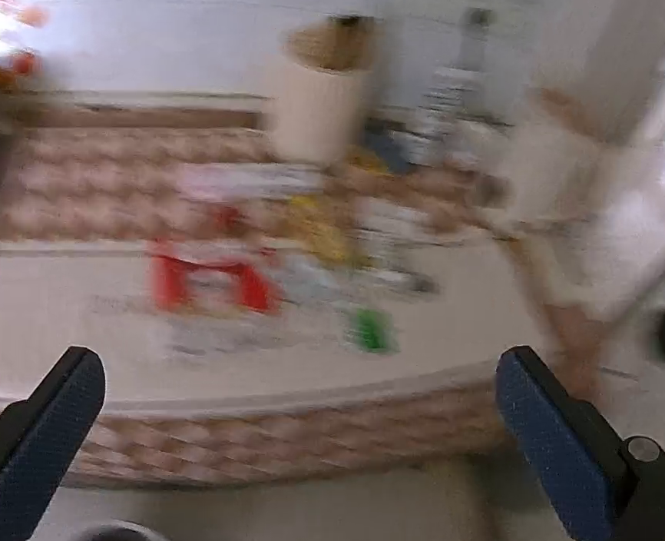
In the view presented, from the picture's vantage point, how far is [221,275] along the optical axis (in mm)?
636

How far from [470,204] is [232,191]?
434 mm

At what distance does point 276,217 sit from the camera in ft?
2.393

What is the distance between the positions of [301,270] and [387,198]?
0.751 feet

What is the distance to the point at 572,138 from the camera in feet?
2.128

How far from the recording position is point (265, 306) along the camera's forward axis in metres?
0.619

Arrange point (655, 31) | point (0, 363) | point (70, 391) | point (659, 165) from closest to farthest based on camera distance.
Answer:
point (70, 391) < point (0, 363) < point (655, 31) < point (659, 165)

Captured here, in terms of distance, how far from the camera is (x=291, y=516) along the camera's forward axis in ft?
3.771

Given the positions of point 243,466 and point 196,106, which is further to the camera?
point 196,106

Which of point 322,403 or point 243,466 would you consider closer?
point 322,403

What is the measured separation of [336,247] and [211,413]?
0.303 metres

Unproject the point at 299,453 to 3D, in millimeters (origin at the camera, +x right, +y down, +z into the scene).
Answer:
(-48, 295, 712)

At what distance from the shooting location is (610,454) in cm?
7.2

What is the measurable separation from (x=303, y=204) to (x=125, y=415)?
1.388 feet

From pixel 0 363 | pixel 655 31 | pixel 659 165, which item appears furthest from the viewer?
pixel 659 165

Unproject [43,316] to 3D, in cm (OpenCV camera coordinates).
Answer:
(-37.9, 7.2, 53.3)

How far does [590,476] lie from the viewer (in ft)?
0.233

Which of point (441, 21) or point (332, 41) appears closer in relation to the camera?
point (332, 41)

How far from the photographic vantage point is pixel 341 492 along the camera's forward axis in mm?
1220

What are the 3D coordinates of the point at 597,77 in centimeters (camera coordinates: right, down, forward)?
(52.5, -35.1, 74.5)

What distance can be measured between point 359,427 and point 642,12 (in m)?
0.855

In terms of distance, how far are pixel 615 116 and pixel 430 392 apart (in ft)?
2.087

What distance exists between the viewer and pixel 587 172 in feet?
2.201
